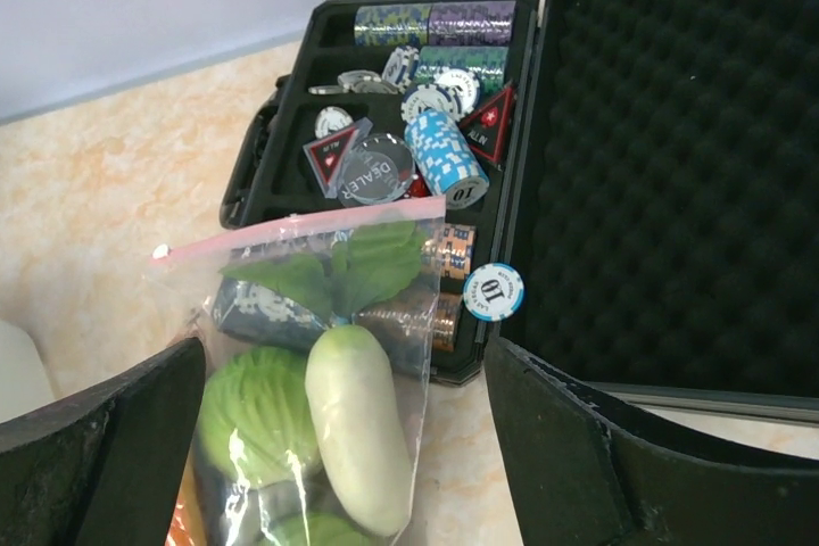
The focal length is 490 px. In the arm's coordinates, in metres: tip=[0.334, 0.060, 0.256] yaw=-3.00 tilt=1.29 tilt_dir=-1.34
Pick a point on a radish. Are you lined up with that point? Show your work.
Radish: pixel (358, 428)
Where the gripper would land if it went straight down: (443, 431)
Gap right in the picture ~ -0.039 m
Gap up in the picture ~ -0.007 m
Picture right, in the arm's axes = (cos(yaw), sin(yaw)) = (cos(-3.00), sin(-3.00)) = (-0.990, -0.141)
Picture up, in the arm's axes = (-sin(yaw), cos(yaw)) = (0.141, -0.990)
Move = gap right * picture right + gap up * picture up = -0.039 * (-0.990, -0.141) + (-0.007) * (0.141, -0.990) = (0.038, 0.012) m
Target = tip + move = (0.334, 0.060) + (0.038, 0.012) = (0.372, 0.072) m
Distance to move = sqrt(0.038**2 + 0.012**2) = 0.040 m
Lined up (within 0.02 m)? 0.040 >= 0.02, so no
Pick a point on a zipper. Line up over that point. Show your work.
Zipper: pixel (300, 232)
Where the gripper would land if it went straight down: (443, 431)
Gap right in the picture ~ -0.084 m
Gap up in the picture ~ 0.132 m
Picture right, in the arm's axes = (cos(yaw), sin(yaw)) = (cos(-3.00), sin(-3.00)) = (-0.990, -0.141)
Picture up, in the arm's axes = (-sin(yaw), cos(yaw)) = (0.141, -0.990)
Move = gap right * picture right + gap up * picture up = -0.084 * (-0.990, -0.141) + 0.132 * (0.141, -0.990) = (0.102, -0.119) m
Target = tip + move = (0.334, 0.060) + (0.102, -0.119) = (0.436, -0.059) m
Distance to move = sqrt(0.102**2 + (-0.119)**2) = 0.157 m
Already lined up (within 0.02 m)? 0.157 >= 0.02, so no
